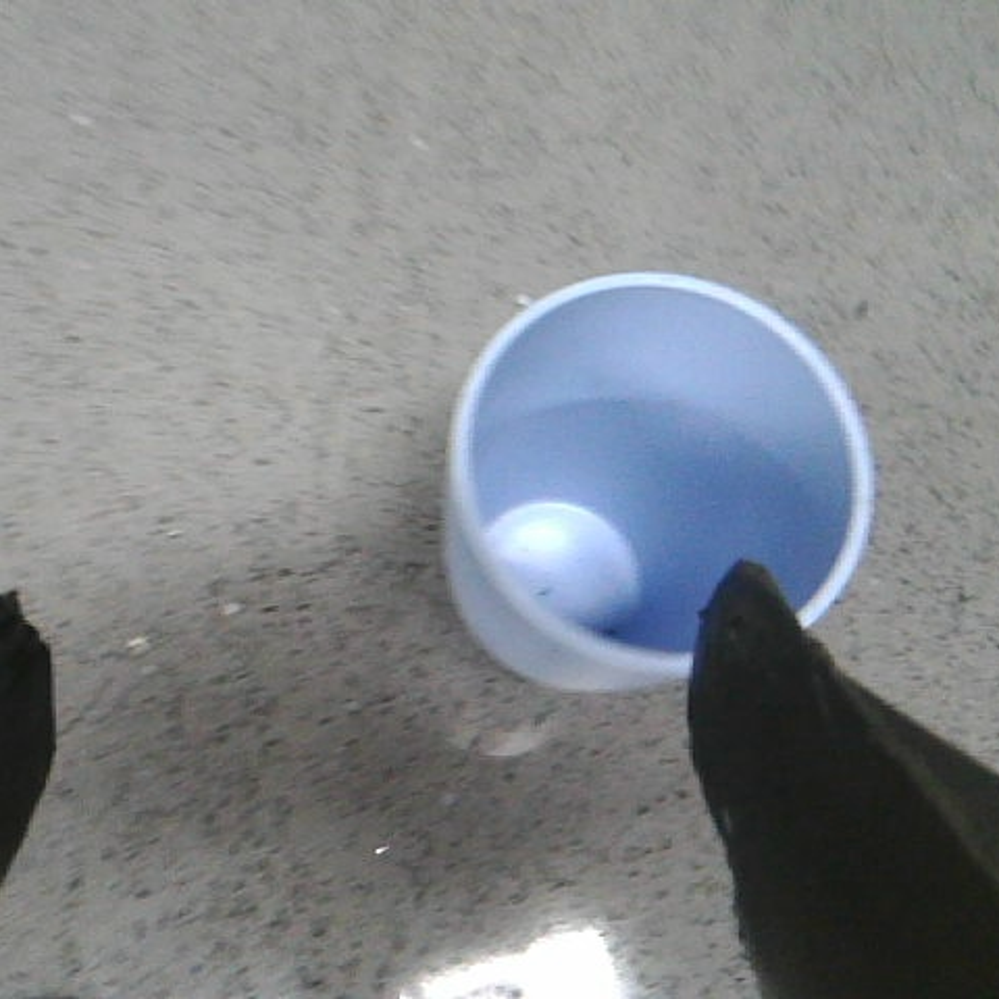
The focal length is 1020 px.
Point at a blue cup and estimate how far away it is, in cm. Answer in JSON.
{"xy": [652, 427], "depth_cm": 24.7}
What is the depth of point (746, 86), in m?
0.358
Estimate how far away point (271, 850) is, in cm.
26.3
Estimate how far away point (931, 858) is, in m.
0.071
